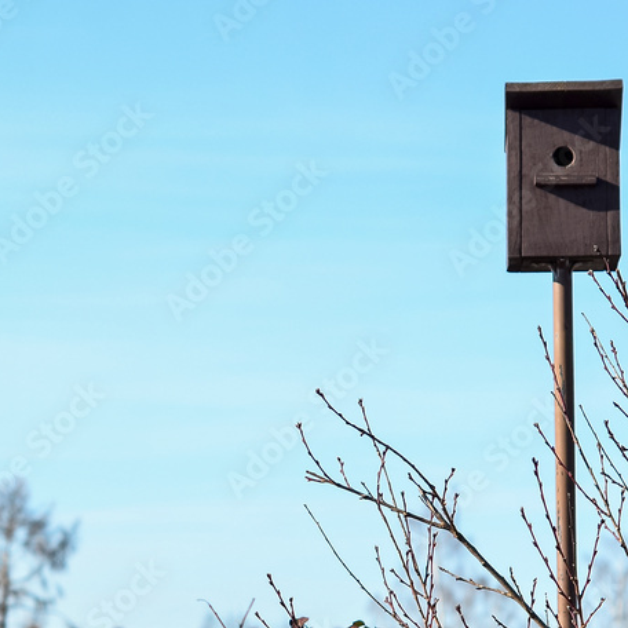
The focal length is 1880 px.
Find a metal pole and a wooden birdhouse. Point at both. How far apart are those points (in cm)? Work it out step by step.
Metal pole: pixel (566, 517), depth ≈ 286.9 cm
Wooden birdhouse: pixel (562, 175), depth ≈ 316.2 cm
Difference in the image plane ≈ 56.8 cm
Depth difference = 316.2 − 286.9 = 29.3 cm
Total distance = √(difference in the image plane² + depth difference²) = √(56.8² + 29.3²) = 63.9 cm
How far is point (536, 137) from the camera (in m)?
3.20
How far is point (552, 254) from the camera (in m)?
3.15
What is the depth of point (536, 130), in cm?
320.7
